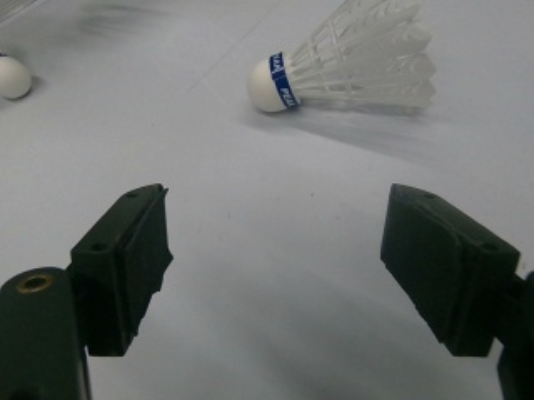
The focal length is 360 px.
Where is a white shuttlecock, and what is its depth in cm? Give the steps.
Location: (361, 62)
Edges: (270, 56), (420, 53)
Apparent size = √((420 - 270)² + (56 - 53)²) = 150 px
Actual size ≈ 6.4 cm
Distance = focal length × actual size / apparent size = 360 × 6.4 / 150 = 15.4 cm
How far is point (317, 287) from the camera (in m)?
0.12
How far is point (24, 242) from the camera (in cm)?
16.4
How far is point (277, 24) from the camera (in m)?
0.24
